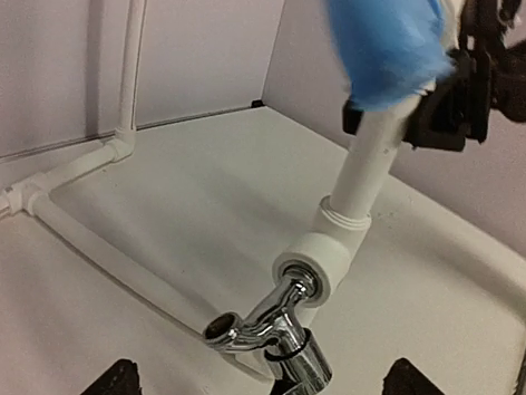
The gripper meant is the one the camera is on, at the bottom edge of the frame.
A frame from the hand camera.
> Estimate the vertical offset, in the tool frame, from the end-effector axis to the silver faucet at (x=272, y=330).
0.048 meters down
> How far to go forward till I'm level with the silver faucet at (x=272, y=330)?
Around 0.062 meters
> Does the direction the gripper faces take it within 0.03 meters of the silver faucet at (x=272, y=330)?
No
